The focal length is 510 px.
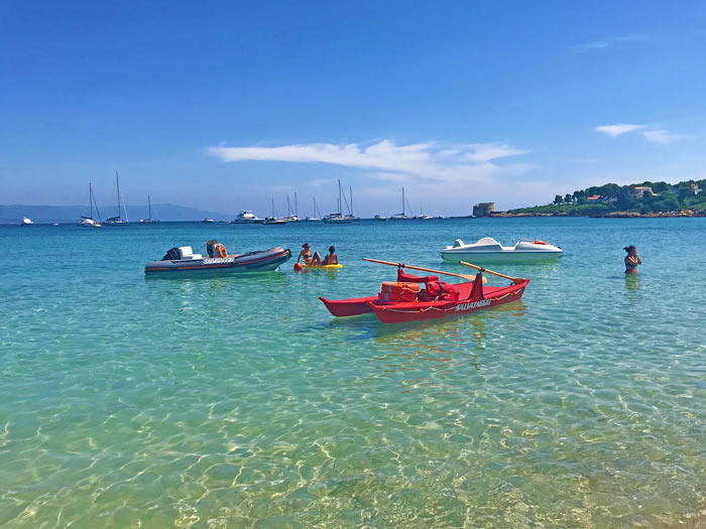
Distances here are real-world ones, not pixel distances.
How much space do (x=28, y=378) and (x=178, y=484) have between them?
6.38 m

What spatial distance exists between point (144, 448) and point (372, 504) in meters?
3.71

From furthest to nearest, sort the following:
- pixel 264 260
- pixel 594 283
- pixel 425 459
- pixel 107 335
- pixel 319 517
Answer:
pixel 264 260 → pixel 594 283 → pixel 107 335 → pixel 425 459 → pixel 319 517

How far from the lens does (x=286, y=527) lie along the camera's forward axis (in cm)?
577

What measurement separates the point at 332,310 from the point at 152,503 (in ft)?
32.9

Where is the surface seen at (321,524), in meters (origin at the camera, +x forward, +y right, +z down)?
(5.81, -0.36, 2.97)

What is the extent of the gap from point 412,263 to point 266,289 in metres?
17.8

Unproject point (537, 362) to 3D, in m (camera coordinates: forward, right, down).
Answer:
(11.44, 4.14, 2.20)

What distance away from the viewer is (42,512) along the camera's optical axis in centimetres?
616

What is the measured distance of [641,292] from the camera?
20812 mm

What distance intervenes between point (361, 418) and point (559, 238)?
7245 cm

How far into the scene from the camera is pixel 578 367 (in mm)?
10961

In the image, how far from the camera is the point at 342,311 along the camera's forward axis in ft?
52.6

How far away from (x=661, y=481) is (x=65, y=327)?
1605cm

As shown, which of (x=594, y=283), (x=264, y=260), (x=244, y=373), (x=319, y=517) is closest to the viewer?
(x=319, y=517)

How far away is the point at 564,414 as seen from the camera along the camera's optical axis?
8570 mm

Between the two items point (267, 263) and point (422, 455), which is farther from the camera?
point (267, 263)

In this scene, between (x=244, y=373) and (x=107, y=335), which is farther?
(x=107, y=335)

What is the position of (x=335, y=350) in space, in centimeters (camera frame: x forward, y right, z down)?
(1291, -45, 217)

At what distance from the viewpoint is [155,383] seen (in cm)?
1052

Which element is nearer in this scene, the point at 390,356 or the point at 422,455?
the point at 422,455

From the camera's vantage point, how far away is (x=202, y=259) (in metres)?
29.0

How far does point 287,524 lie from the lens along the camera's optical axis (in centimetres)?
582
